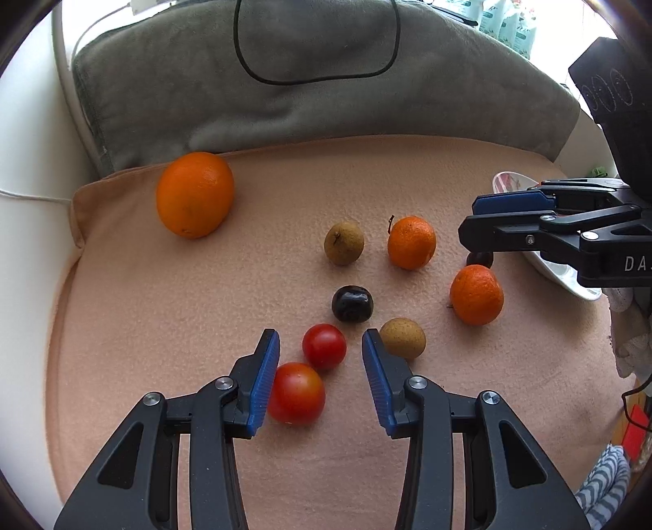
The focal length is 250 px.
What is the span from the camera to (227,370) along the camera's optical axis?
5.04 inches

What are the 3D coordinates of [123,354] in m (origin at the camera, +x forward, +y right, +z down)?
(0.125, -0.135, 0.057)

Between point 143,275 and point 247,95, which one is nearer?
point 143,275

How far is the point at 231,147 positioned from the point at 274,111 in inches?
2.35

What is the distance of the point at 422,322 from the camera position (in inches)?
5.95

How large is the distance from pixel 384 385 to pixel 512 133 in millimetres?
459

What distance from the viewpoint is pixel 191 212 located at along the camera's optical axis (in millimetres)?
160

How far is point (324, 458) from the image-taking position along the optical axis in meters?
0.103

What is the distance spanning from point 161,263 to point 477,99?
0.398 m

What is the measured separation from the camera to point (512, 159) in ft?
0.950

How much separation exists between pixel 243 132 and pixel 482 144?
1.115 feet

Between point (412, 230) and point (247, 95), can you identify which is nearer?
point (412, 230)

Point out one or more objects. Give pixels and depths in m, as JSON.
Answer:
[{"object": "grey blanket", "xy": [309, 102], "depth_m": 0.208}]

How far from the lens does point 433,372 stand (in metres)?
0.131

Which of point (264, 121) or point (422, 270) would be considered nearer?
point (422, 270)

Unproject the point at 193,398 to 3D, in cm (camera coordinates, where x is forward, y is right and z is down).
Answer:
(6.9, -4.3, 4.3)

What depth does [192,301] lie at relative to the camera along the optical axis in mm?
153

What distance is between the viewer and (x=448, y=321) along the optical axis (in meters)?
0.151
